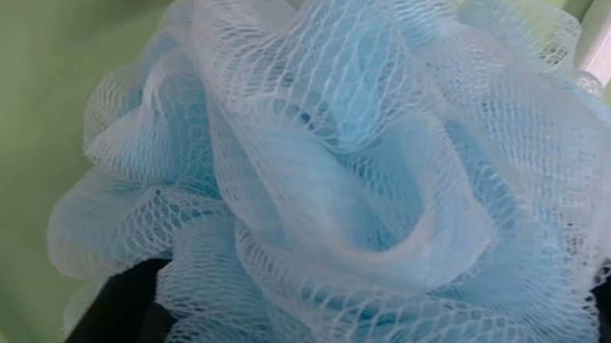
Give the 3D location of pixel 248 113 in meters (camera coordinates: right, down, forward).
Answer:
(-0.008, -0.008, 0.073)

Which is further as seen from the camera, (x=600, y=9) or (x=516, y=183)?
(x=600, y=9)

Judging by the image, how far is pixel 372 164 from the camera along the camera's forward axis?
0.076 meters

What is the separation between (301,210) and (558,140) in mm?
41

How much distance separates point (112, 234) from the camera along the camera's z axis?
0.308 ft

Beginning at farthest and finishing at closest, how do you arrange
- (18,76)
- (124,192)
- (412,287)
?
(18,76) → (124,192) → (412,287)

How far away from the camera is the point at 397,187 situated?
0.242 ft

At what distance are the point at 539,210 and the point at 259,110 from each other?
4.4 centimetres

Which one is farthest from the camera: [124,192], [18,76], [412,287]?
[18,76]

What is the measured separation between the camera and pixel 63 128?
0.477 feet

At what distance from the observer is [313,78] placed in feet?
0.242

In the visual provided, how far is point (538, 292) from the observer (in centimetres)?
7.2

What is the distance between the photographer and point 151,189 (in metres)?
0.093

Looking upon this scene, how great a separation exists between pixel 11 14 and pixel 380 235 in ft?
0.406

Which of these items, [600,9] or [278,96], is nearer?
[278,96]

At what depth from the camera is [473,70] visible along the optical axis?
0.270ft

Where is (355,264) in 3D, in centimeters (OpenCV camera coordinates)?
(0.7, 1.3, 6.8)

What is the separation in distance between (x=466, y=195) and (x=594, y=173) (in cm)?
2.2

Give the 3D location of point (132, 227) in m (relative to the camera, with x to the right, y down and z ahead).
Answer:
(-0.031, 0.010, 0.091)

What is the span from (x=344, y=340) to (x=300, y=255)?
0.013 meters

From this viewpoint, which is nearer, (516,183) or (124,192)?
(516,183)

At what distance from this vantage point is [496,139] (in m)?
0.077
